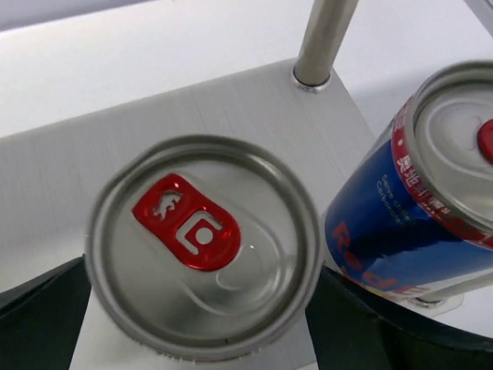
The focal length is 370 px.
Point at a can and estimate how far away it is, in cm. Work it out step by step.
Pixel: (205, 243)
Edges: (203, 136), (203, 361)
Size in the image = 361 - 136 = 225 px
Physical size: about 6.7 cm
Depth = focal length * physical size / size in the image = 370 * 6.7 / 225 = 11.0 cm
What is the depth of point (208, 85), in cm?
26.2
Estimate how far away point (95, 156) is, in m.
0.240
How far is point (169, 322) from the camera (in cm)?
10.3
